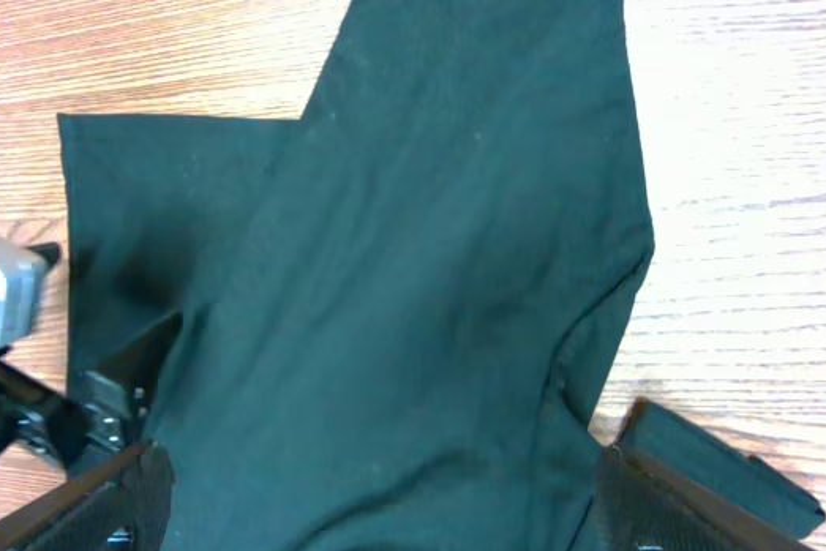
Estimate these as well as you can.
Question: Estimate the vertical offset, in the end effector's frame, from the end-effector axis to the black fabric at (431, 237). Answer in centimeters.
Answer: Down: 3.3 centimeters

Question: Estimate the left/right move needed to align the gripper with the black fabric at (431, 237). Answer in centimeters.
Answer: Right: 3.0 centimeters

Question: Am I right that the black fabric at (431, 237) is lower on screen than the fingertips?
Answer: No

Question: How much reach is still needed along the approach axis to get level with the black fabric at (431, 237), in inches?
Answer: 8.7 inches

